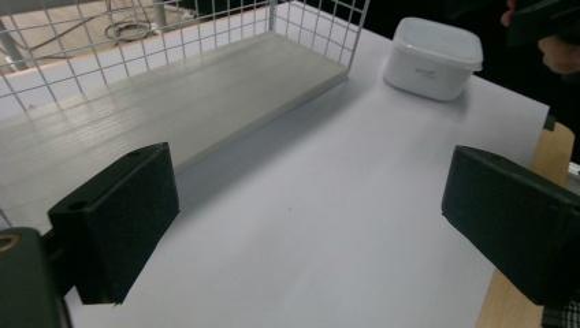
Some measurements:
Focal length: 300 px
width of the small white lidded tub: 11 cm
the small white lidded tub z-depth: 37 cm
